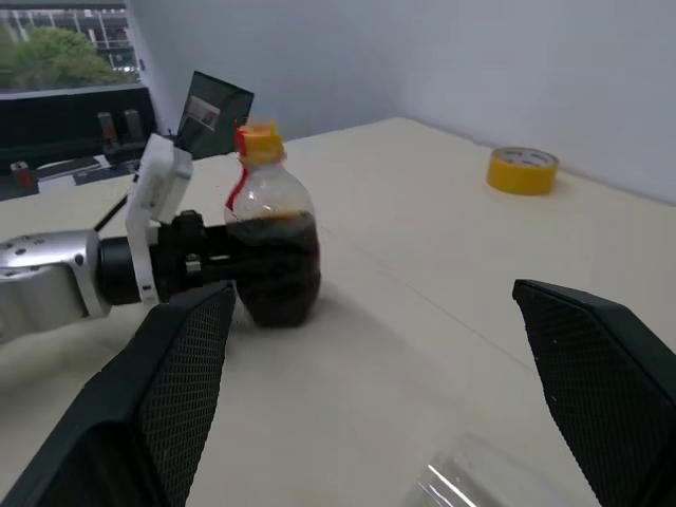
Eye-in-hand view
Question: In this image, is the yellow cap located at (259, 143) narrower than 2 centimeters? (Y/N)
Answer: N

